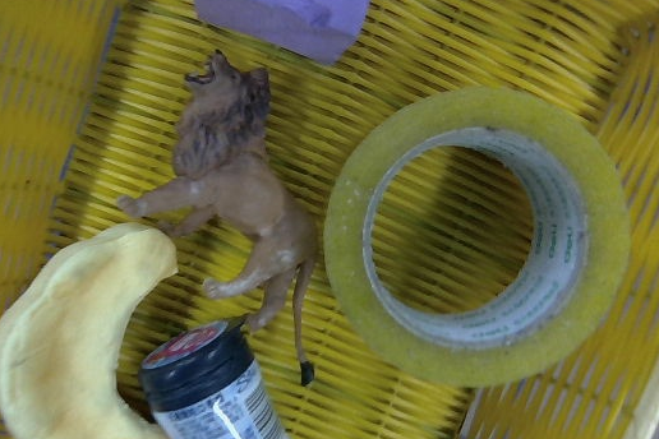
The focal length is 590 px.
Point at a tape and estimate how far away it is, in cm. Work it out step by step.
Location: (545, 313)
Edges: (328, 267), (624, 207)
Apparent span = sqrt((624 - 328)**2 + (267 - 207)**2) = 302 px
Real span ~ 11.1 cm
Depth = focal length * real span / apparent span = 590 * 11.1 / 302 = 21.7 cm
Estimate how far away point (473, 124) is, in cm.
21.5
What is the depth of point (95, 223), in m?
0.271
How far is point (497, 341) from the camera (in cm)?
22.5
